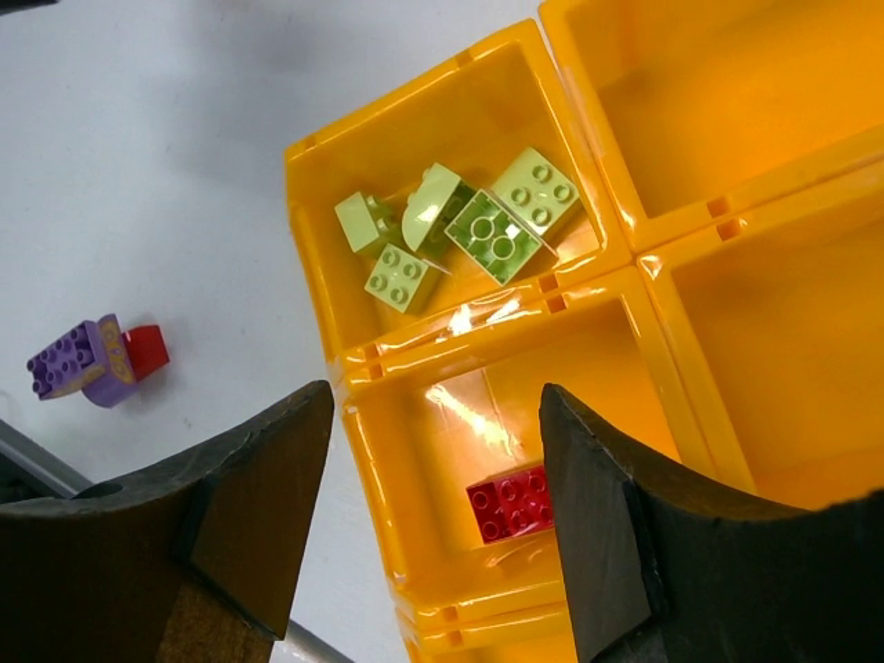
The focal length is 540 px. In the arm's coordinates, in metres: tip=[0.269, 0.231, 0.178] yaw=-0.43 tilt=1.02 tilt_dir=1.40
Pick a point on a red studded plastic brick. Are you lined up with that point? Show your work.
Red studded plastic brick: at (511, 504)
Where the gripper would land if lowered vertically: (560, 389)
Gap right in the image ≈ -0.022 m
Gap up in the image ≈ -0.061 m
Image right, in the arm's axes = (cos(yaw), sin(yaw)) = (cos(-0.43), sin(-0.43)) = (0.909, -0.417)
Image up, in the arm's axes = (-sin(yaw), cos(yaw)) = (0.417, 0.909)
Move = gap right · image right + gap up · image up = -0.022 · (0.909, -0.417) + (-0.061) · (0.417, 0.909) = (-0.045, -0.046) m
Target = tip + move = (0.269, 0.231) + (-0.045, -0.046) = (0.224, 0.185) m
Length of the move = √((-0.045)² + (-0.046)²) = 0.064 m
Lined up (within 0.02 m)? 0.064 ≥ 0.02, so no
